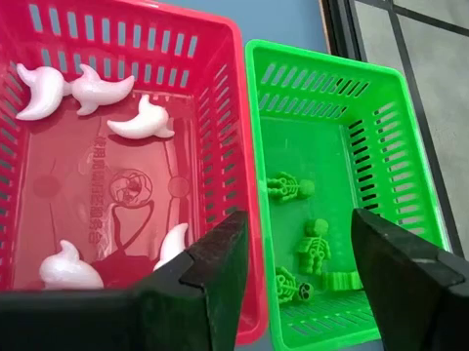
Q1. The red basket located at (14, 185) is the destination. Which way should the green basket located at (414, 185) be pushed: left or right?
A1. Left.

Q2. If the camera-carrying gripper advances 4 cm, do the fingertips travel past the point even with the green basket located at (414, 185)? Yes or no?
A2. No.

